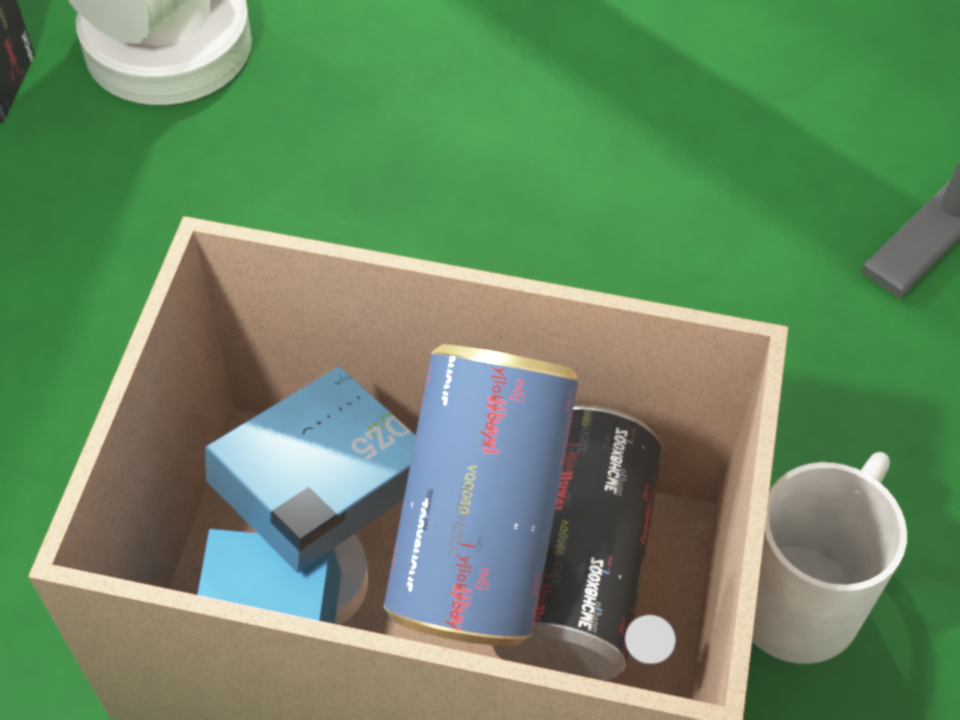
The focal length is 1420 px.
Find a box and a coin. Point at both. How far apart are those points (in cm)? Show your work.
Box: at (313, 467), depth ≈ 69.2 cm
Coin: at (650, 639), depth ≈ 65.1 cm
Difference in the image plane ≈ 17.6 cm
Depth difference = 69.2 − 65.1 = 4.1 cm
Total distance = √(difference in the image plane² + depth difference²) = √(17.6² + 4.1²) = 18.1 cm
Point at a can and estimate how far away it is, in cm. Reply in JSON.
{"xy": [594, 547], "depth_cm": 65.8}
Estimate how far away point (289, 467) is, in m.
0.690
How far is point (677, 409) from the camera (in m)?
0.739
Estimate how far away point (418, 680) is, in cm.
59.8
